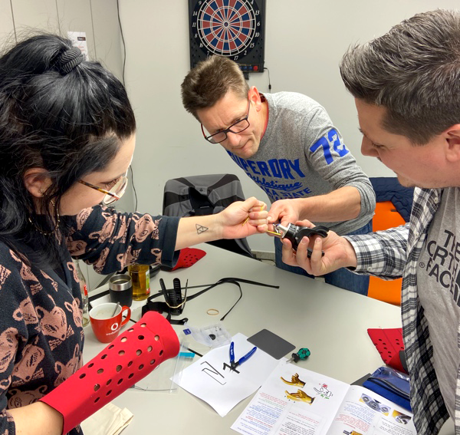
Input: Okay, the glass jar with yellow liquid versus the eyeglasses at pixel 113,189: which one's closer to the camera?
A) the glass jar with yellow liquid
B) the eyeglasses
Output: B
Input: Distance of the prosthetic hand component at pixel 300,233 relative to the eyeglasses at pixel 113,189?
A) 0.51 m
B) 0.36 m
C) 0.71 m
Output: A
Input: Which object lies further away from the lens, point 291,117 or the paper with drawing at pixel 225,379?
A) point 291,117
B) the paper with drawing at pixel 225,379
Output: A
